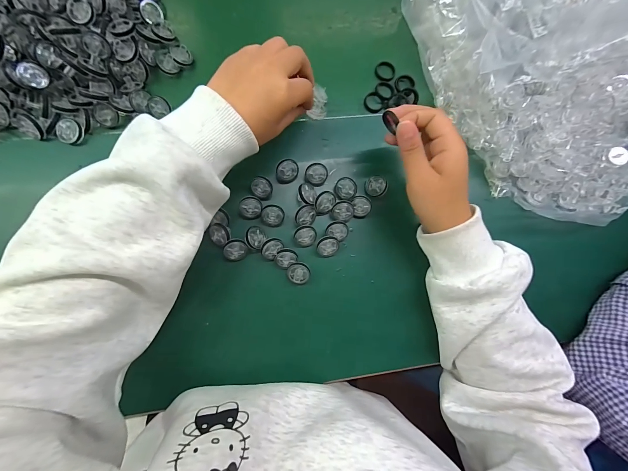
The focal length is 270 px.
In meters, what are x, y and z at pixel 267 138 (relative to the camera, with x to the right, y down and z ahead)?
(-0.043, -0.089, 0.249)

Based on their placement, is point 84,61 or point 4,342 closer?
point 4,342

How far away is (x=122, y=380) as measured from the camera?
256 mm

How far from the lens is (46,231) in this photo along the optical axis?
0.173 meters

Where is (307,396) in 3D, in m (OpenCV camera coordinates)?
(-0.006, 0.153, 0.257)

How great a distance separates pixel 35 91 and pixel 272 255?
299 millimetres

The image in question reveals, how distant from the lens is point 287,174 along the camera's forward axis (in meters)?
0.301

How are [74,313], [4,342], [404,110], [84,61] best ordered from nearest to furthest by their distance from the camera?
[4,342]
[74,313]
[404,110]
[84,61]

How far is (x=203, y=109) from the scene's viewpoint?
0.215 metres

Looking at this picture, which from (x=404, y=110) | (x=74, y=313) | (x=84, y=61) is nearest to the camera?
(x=74, y=313)

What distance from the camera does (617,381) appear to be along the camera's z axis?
10.45 inches

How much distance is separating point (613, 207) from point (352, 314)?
1.151ft

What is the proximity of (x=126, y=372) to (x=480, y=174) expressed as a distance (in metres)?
0.438

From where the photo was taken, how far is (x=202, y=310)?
11.48 inches

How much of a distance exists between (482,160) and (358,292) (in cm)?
21.9

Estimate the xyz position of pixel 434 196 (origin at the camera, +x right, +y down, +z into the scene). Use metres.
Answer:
(0.106, -0.034, 0.238)

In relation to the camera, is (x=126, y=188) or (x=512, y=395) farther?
(x=512, y=395)

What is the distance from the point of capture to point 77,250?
17.3 centimetres

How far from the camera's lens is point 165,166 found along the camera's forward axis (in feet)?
0.609

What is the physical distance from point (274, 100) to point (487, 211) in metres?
0.281

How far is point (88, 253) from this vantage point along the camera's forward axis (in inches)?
6.87

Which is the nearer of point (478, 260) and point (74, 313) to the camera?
point (74, 313)

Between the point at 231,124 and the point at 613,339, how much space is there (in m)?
0.445
